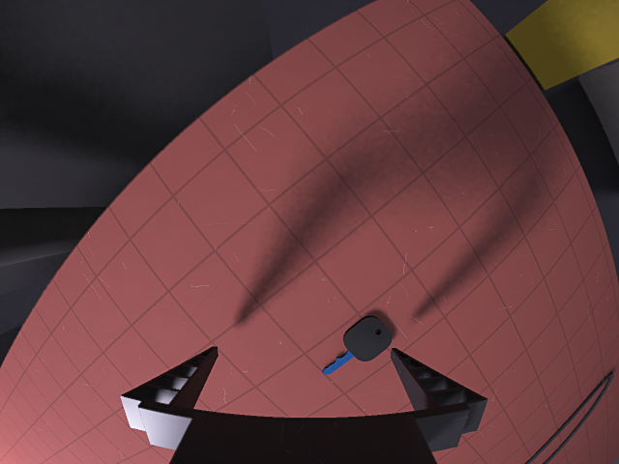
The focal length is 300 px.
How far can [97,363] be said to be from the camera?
178mm

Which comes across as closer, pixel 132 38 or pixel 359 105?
pixel 359 105

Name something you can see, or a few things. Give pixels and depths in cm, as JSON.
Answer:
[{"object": "key", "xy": [363, 342], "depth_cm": 17.8}]

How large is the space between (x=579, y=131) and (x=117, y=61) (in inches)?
69.02

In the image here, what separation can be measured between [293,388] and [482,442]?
0.633 ft

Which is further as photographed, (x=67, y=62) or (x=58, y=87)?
(x=58, y=87)

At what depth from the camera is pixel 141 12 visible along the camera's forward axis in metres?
0.333

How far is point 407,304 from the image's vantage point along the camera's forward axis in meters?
0.180

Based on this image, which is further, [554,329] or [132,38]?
[132,38]

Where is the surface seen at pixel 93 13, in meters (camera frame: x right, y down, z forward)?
(-0.311, -0.315, 0.264)

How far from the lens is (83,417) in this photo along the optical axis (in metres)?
0.182

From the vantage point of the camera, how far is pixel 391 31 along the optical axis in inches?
6.54

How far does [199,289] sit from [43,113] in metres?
0.485

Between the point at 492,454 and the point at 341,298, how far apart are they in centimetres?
24.4

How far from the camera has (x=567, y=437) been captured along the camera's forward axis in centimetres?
20.3

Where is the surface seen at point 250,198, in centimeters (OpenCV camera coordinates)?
(-3.4, -2.0, 17.2)

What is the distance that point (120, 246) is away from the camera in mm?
172

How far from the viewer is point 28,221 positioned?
32.3cm
